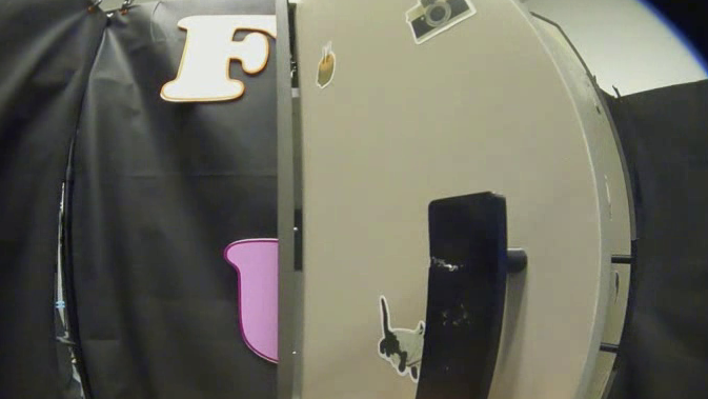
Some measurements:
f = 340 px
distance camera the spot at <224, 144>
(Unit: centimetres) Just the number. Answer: 63.6
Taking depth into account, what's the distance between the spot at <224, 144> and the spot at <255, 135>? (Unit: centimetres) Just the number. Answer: 6.5
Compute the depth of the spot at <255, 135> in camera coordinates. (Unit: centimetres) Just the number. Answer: 65.1
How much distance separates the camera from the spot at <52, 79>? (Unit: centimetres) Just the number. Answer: 44.1
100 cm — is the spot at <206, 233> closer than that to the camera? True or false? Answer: true
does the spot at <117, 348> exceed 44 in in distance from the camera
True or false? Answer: false
